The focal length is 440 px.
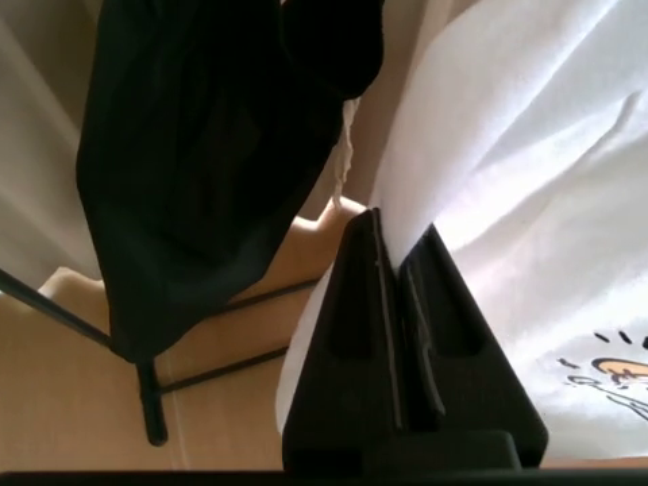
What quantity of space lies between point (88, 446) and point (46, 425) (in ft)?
0.381

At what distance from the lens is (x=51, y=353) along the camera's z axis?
1.187 meters

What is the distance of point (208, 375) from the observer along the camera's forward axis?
1191 millimetres

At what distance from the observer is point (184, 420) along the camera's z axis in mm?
1136

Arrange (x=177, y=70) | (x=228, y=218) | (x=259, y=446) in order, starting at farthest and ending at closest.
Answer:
(x=259, y=446)
(x=228, y=218)
(x=177, y=70)

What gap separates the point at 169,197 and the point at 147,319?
4.92 inches

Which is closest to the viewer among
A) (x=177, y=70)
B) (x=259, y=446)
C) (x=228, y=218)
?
(x=177, y=70)

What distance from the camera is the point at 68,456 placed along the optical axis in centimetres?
107.2

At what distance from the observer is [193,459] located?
107.9cm

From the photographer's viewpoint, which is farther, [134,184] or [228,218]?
[228,218]

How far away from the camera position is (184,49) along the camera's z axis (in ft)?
0.845

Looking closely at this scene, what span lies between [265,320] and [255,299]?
69mm

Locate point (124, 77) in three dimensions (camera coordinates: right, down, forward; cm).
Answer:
(-10.3, -8.6, 23.5)

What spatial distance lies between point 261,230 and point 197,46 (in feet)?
0.661

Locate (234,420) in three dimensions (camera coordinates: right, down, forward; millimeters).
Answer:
(-226, 453, 1136)

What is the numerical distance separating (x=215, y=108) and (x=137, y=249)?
111 millimetres

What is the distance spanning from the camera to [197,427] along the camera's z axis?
3.693 ft

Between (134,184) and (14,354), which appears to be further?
(14,354)

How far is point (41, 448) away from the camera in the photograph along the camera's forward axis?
1080 mm

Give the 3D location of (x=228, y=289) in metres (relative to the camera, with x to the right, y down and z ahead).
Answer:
(-0.091, 0.045, 0.431)

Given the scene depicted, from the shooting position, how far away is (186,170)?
0.315 metres

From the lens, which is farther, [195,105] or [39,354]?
[39,354]

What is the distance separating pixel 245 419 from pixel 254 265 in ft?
2.691
